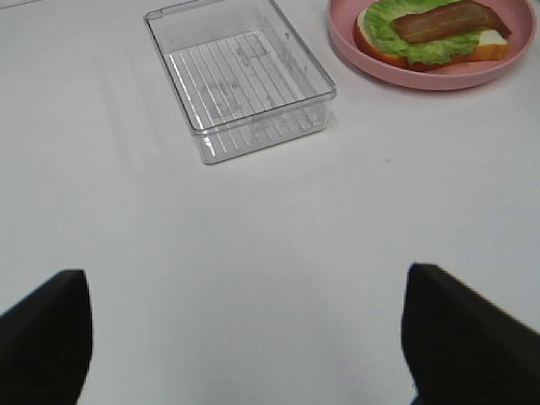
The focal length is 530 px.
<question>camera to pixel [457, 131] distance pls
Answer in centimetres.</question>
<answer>49.0</answer>
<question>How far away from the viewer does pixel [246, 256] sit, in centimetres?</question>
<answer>41.4</answer>
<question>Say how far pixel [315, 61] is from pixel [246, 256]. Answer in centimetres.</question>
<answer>19.3</answer>
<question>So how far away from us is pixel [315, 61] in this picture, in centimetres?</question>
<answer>48.2</answer>
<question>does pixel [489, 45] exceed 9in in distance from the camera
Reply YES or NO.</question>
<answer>YES</answer>
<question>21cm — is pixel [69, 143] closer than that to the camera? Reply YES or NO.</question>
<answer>NO</answer>
